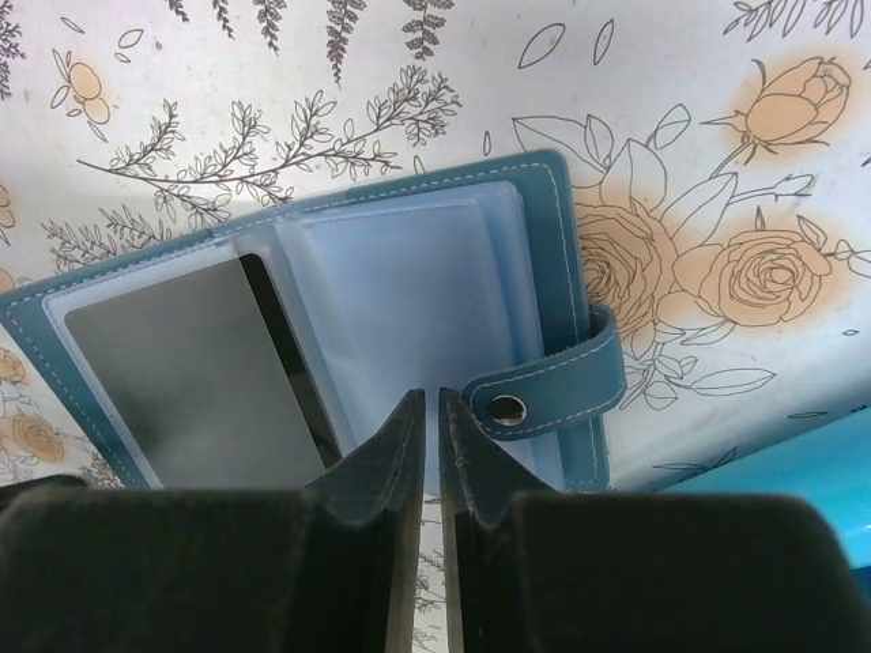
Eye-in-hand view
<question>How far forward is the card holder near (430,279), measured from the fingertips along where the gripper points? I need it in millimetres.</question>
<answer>21</answer>
